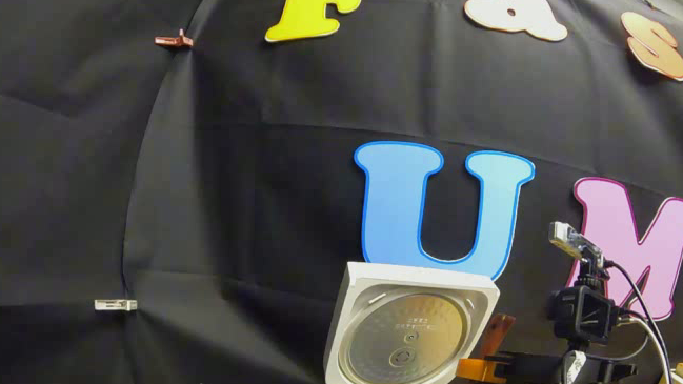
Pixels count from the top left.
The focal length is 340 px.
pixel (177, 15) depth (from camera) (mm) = 706
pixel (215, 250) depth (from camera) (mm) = 710
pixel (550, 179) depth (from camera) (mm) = 548
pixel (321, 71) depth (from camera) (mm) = 684
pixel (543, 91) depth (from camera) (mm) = 567
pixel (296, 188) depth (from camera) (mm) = 676
